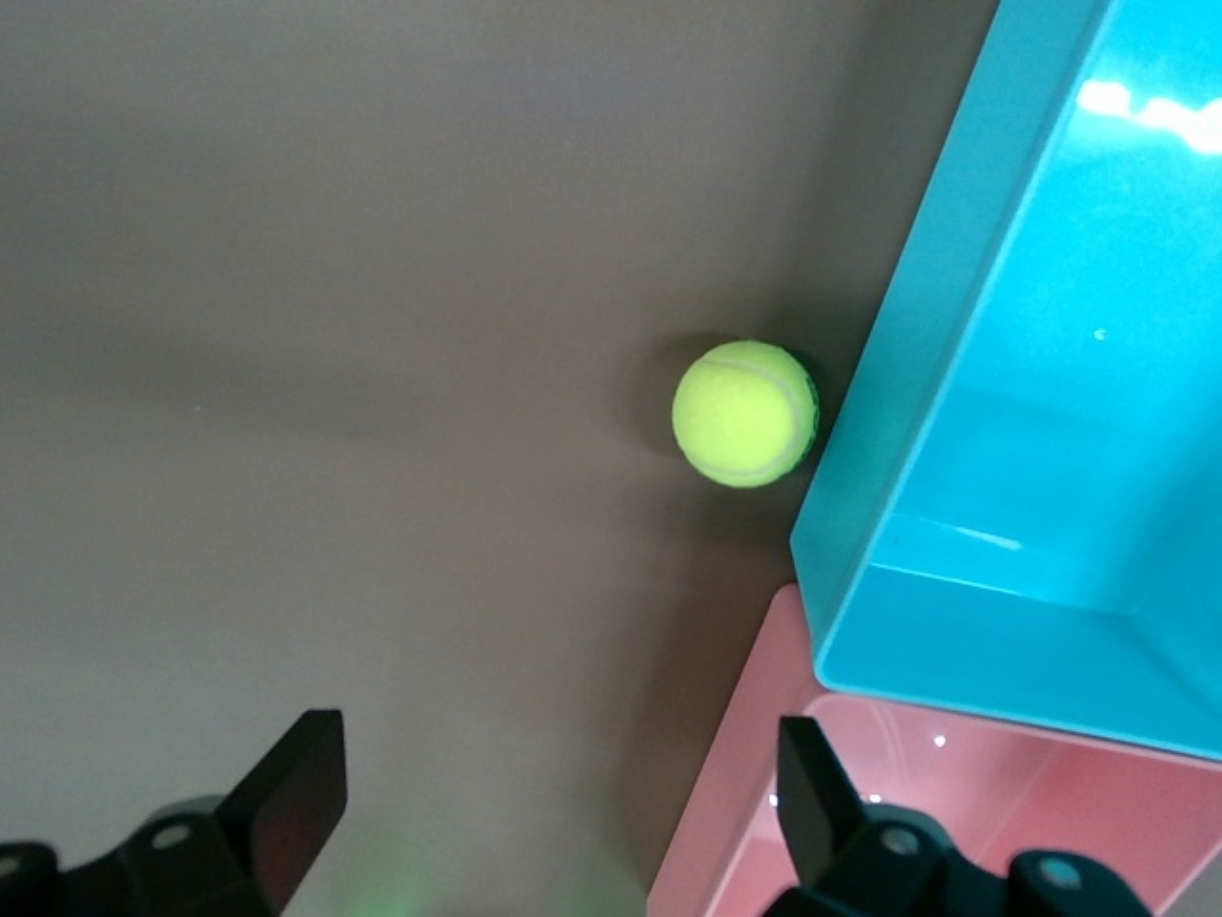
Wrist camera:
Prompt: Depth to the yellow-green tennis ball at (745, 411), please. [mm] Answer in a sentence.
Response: Measured from the camera, the yellow-green tennis ball at (745, 411) is 320 millimetres away.

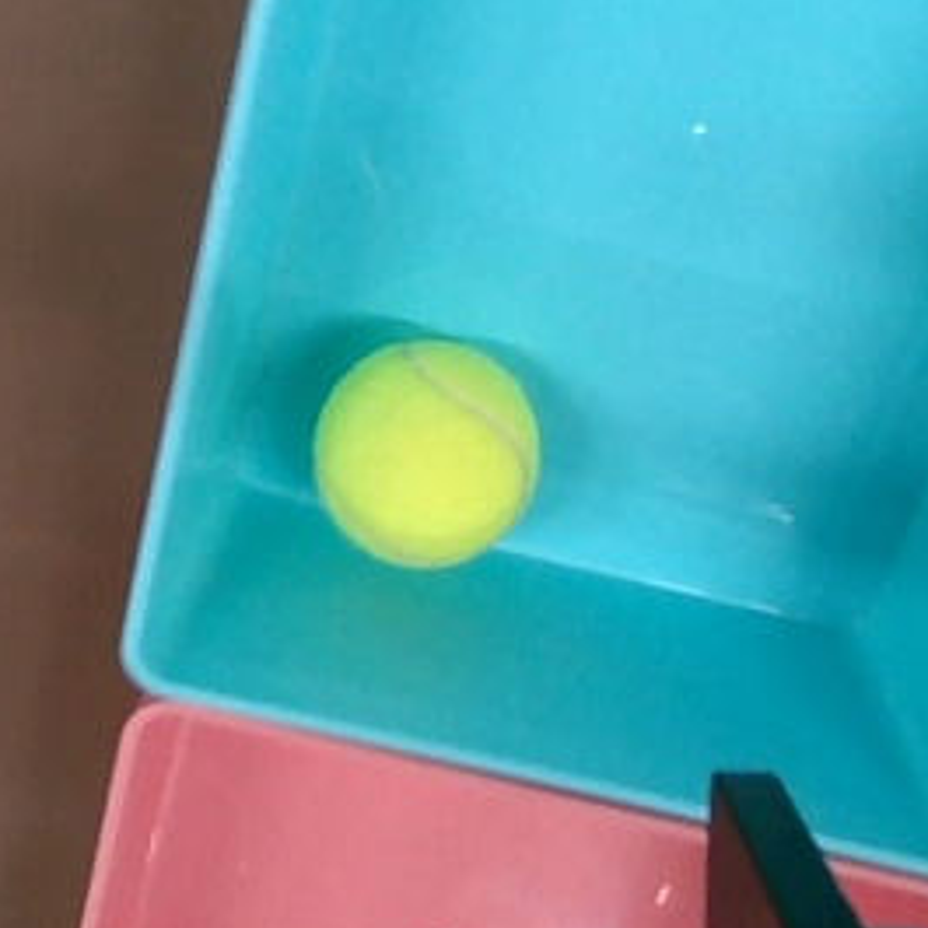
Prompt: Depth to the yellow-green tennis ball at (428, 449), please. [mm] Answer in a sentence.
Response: Measured from the camera, the yellow-green tennis ball at (428, 449) is 387 millimetres away.

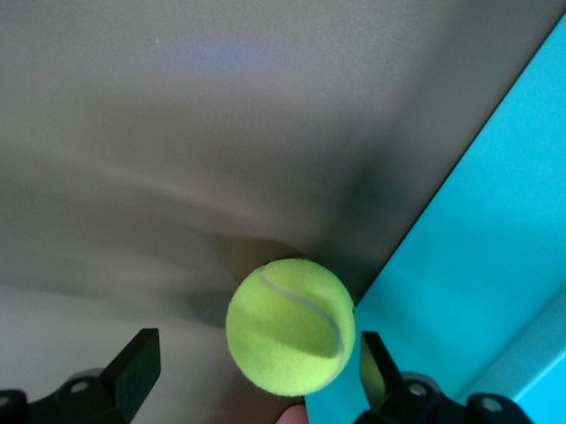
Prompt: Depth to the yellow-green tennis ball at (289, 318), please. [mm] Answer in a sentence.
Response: Measured from the camera, the yellow-green tennis ball at (289, 318) is 150 millimetres away.

